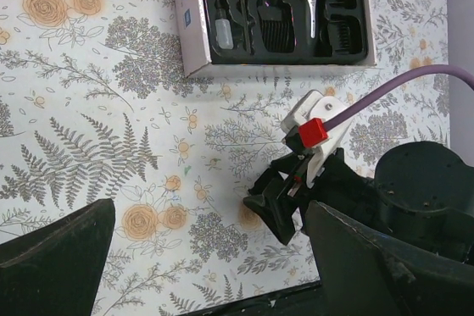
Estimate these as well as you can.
Do I correct left or right to get aligned with the box at pixel x=191, y=42?
left

left or right of the gripper, the clipper at pixel x=309, y=0?
right

Quick check: fingertips to the box at pixel x=191, y=42, along the approach axis, how far, in m? A rough figure will do.
approximately 0.26m

